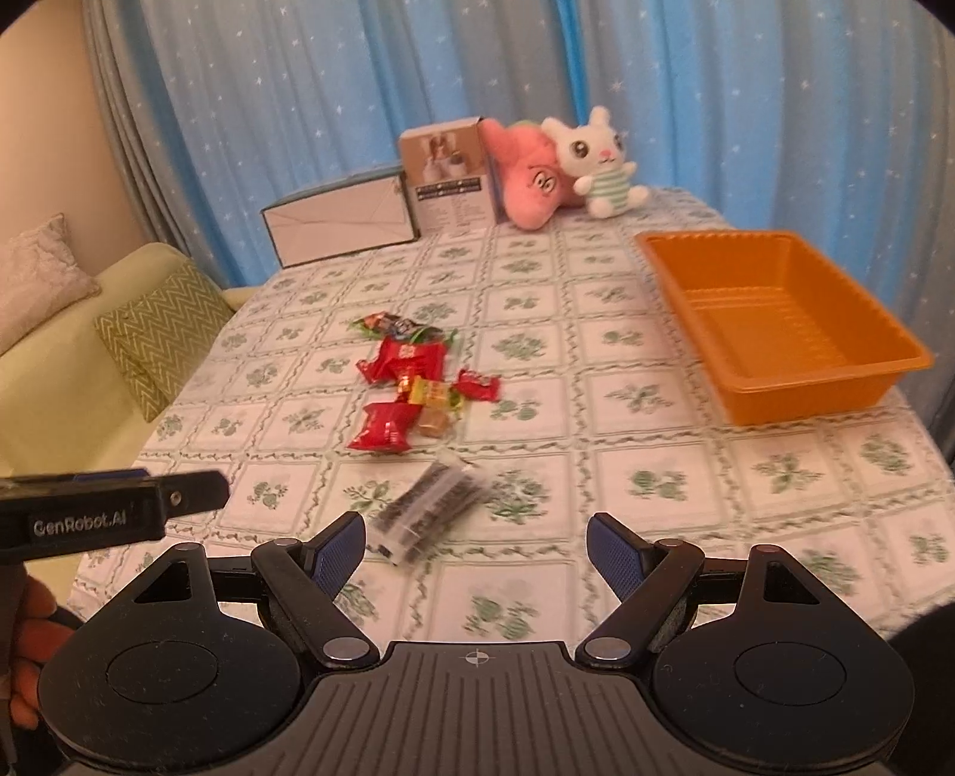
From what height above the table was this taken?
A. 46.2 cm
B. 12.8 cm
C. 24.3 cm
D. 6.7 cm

C.

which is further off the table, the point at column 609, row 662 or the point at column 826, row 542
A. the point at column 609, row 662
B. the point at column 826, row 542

A.

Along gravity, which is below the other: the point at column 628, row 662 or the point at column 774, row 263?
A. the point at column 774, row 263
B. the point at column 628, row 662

A.

